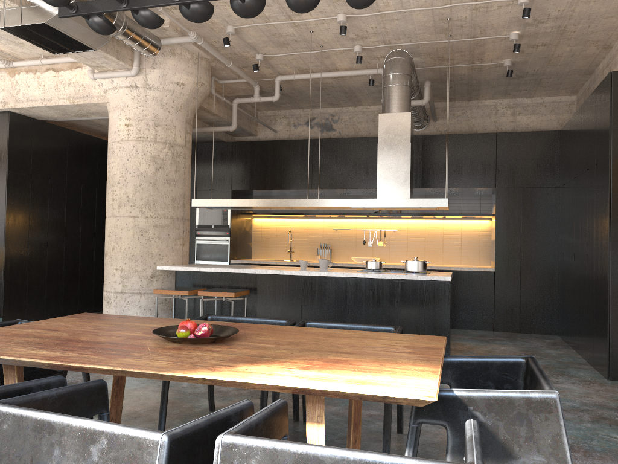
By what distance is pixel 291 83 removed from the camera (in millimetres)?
8496

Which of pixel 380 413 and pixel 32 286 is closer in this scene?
pixel 380 413

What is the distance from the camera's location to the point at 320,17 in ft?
19.6

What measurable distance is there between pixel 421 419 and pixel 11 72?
24.4ft

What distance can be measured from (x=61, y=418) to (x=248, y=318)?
2.21 metres

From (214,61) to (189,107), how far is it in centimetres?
71

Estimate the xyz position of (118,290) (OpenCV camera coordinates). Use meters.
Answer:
(-2.38, 0.73, 6.68)

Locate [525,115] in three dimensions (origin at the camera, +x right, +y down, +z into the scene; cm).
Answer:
(365, -196, 902)

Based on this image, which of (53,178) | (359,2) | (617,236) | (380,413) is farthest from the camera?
(53,178)

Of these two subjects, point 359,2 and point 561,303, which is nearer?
point 359,2

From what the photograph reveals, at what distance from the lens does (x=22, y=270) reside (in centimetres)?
769

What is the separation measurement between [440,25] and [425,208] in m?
2.11

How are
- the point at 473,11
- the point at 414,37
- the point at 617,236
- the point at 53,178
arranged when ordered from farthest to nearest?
the point at 53,178 > the point at 414,37 > the point at 473,11 > the point at 617,236

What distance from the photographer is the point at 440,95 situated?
8955 mm

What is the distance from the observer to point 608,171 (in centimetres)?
528

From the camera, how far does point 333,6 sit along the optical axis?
18.7 ft

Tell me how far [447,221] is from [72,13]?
7.42 metres

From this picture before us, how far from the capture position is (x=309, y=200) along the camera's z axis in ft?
20.7

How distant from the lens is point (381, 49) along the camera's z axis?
6916 mm

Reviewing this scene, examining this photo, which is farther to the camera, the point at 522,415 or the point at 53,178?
the point at 53,178

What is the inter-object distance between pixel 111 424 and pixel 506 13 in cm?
582

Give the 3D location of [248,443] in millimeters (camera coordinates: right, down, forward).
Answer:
(-160, 563, 1424)

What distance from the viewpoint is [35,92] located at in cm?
716
